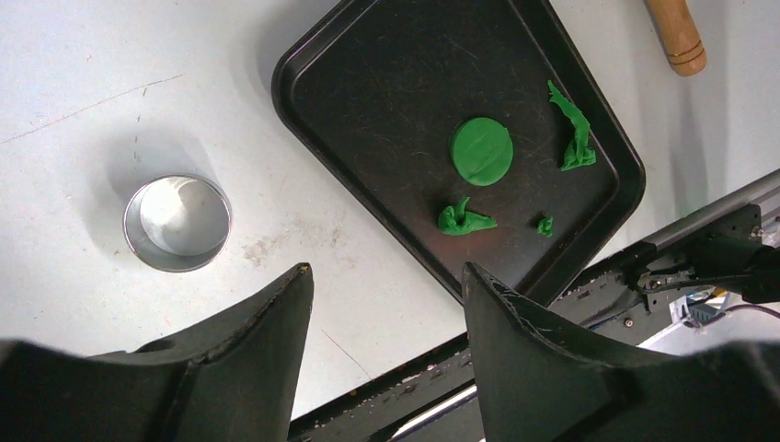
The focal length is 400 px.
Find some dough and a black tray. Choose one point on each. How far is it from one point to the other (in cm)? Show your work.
Dough: pixel (483, 151), depth ≈ 37.2 cm
Black tray: pixel (405, 66), depth ≈ 33.8 cm
Difference in the image plane ≈ 10.0 cm
Depth difference = 37.2 - 33.8 = 3.4 cm
Distance = √(difference in the image plane² + depth difference²) = √(10.0² + 3.4²) = 10.6 cm
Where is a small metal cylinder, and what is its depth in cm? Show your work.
Pixel: (177, 212)
Opposite edges: (177, 175), (177, 272)
Apparent span = 272 - 175 = 97 px
True span ≈ 7.4 cm
Distance = focal length × true span / apparent span = 400 × 7.4 / 97 = 30.5 cm
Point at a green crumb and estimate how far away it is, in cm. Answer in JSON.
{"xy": [462, 221], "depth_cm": 36.7}
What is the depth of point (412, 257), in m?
0.377
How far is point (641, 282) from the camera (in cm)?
45.9
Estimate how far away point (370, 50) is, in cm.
32.7
